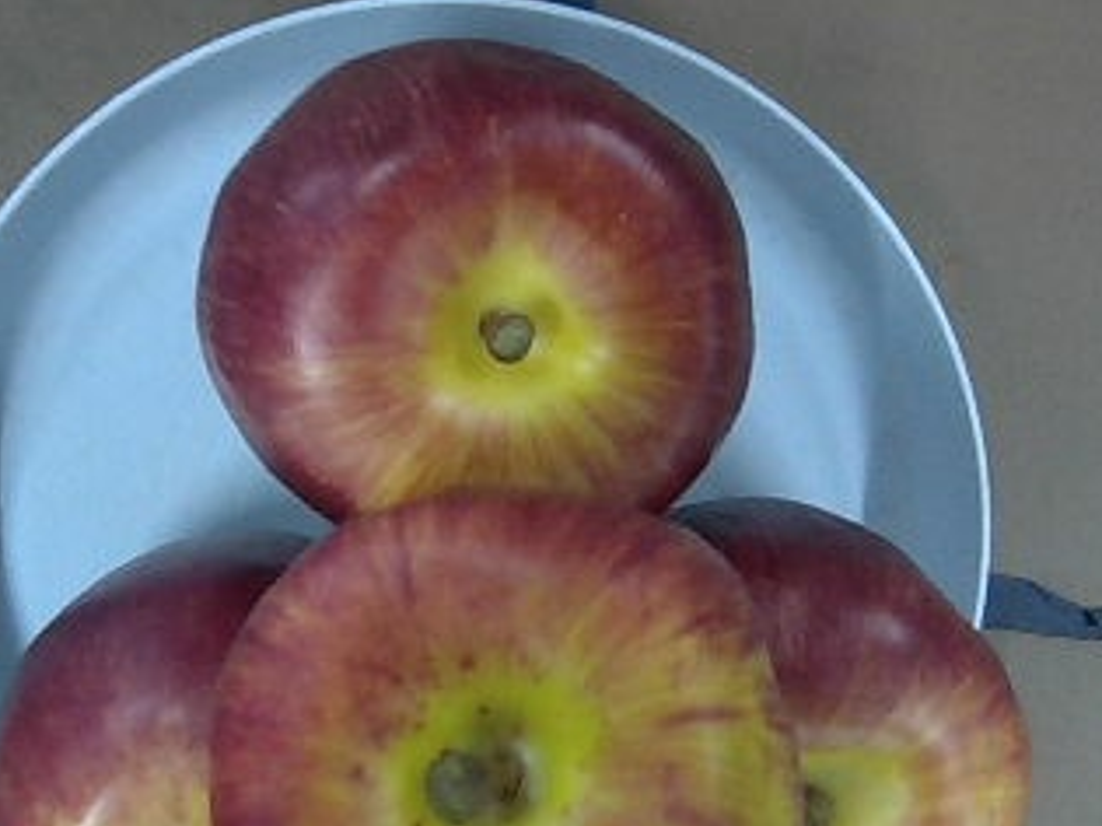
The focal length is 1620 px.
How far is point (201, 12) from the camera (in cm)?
27.1
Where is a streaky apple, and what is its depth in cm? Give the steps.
Location: (474, 264)
Endpoints: (199, 284), (748, 266)
Apparent size = √((748 - 199)² + (284 - 266)²) = 549 px
Actual size ≈ 7.4 cm
Distance from the camera = focal length × actual size / apparent size = 1620 × 7.4 / 549 = 21.8 cm
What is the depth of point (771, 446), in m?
0.28
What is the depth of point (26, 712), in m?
0.24
